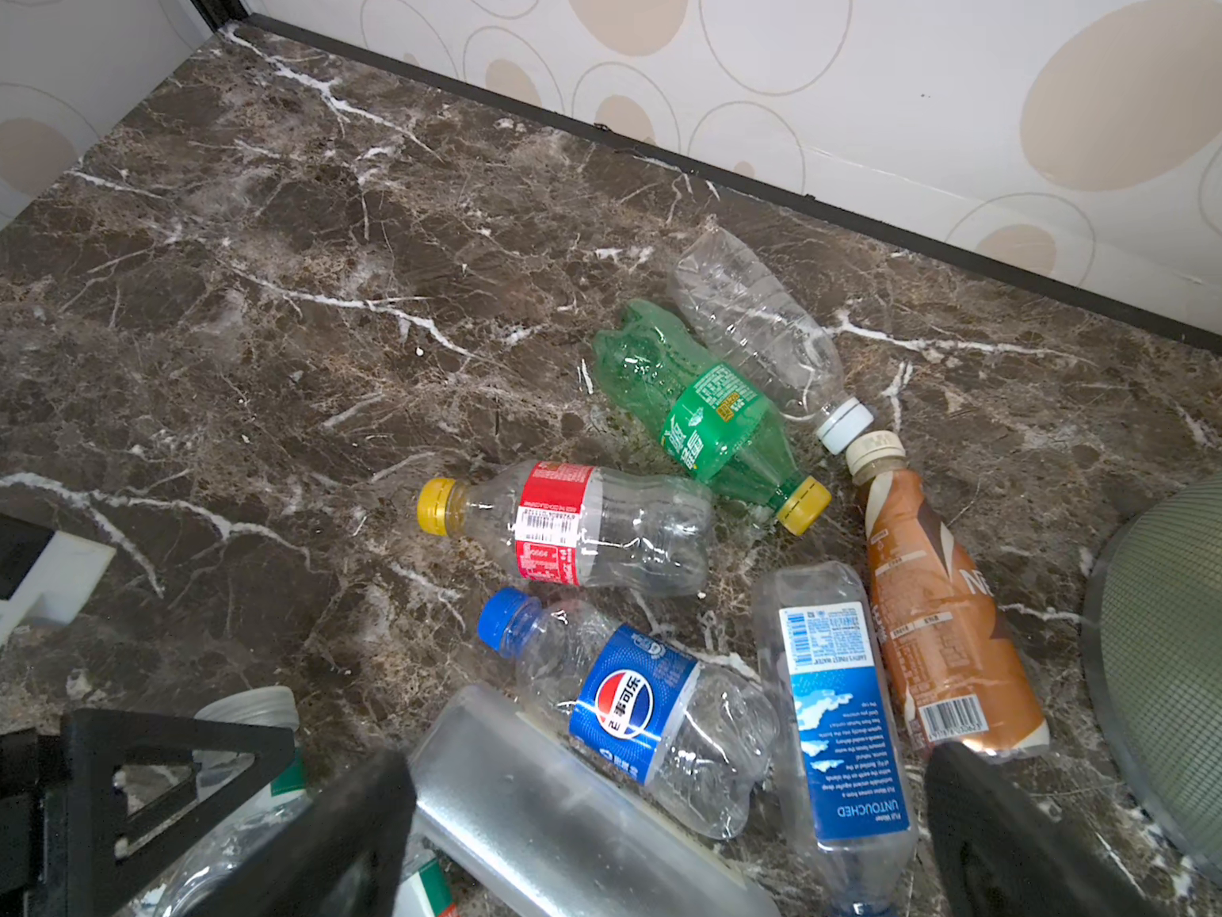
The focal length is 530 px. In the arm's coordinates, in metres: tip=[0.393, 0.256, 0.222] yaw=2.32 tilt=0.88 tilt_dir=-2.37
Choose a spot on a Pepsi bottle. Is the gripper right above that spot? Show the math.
Pepsi bottle: pixel (666, 715)
Going straight down, the gripper lands at: (670, 742)
Offset right in the image ≈ -0.002 m
Offset up in the image ≈ 0.010 m
Image right, in the arm's axes = (cos(yaw), sin(yaw)) = (cos(2.32), sin(2.32)) = (-0.681, 0.732)
Image up, in the arm's axes = (-sin(yaw), cos(yaw)) = (-0.732, -0.681)
Move = offset right * image right + offset up * image up = -0.002 * (-0.681, 0.732) + 0.010 * (-0.732, -0.681) = (-0.006, -0.008) m
New position = tip + move = (0.393, 0.256) + (-0.006, -0.008) = (0.387, 0.248) m
Length of the move = sqrt((-0.006)^2 + (-0.008)^2) = 0.010 m
Lined up (within 0.02 m)? 0.010 < 0.02, so yes
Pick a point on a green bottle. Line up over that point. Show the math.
Green bottle: pixel (713, 421)
Going straight down, the gripper lands at: (670, 742)
Offset right in the image ≈ 0.024 m
Offset up in the image ≈ 0.146 m
Image right, in the arm's axes = (cos(yaw), sin(yaw)) = (cos(2.32), sin(2.32)) = (-0.681, 0.732)
Image up, in the arm's axes = (-sin(yaw), cos(yaw)) = (-0.732, -0.681)
Move = offset right * image right + offset up * image up = 0.024 * (-0.681, 0.732) + 0.146 * (-0.732, -0.681) = (-0.123, -0.082) m
New position = tip + move = (0.393, 0.256) + (-0.123, -0.082) = (0.270, 0.174) m
Length of the move = sqrt((-0.123)^2 + (-0.082)^2) = 0.148 m
Already lined up (within 0.02 m)? 0.148 >= 0.02, so no
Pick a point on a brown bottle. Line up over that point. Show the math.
Brown bottle: pixel (962, 695)
Going straight down, the gripper lands at: (670, 742)
Offset right in the image ≈ 0.130 m
Offset up in the image ≈ 0.017 m
Image right, in the arm's axes = (cos(yaw), sin(yaw)) = (cos(2.32), sin(2.32)) = (-0.681, 0.732)
Image up, in the arm's axes = (-sin(yaw), cos(yaw)) = (-0.732, -0.681)
Move = offset right * image right + offset up * image up = 0.130 * (-0.681, 0.732) + 0.017 * (-0.732, -0.681) = (-0.101, 0.084) m
New position = tip + move = (0.393, 0.256) + (-0.101, 0.084) = (0.292, 0.340) m
Length of the move = sqrt((-0.101)^2 + 0.084^2) = 0.131 m
Already lined up (within 0.02 m)? 0.131 >= 0.02, so no
